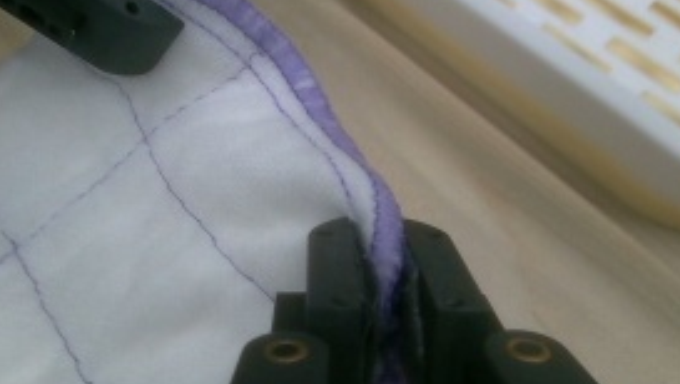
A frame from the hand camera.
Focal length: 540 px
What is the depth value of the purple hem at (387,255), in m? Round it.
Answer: approximately 0.09m
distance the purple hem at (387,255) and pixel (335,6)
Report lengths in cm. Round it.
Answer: approximately 11cm
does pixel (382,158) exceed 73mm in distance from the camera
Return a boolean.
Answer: true
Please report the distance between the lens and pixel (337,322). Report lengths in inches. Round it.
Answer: approximately 3in
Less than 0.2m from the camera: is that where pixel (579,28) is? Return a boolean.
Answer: true
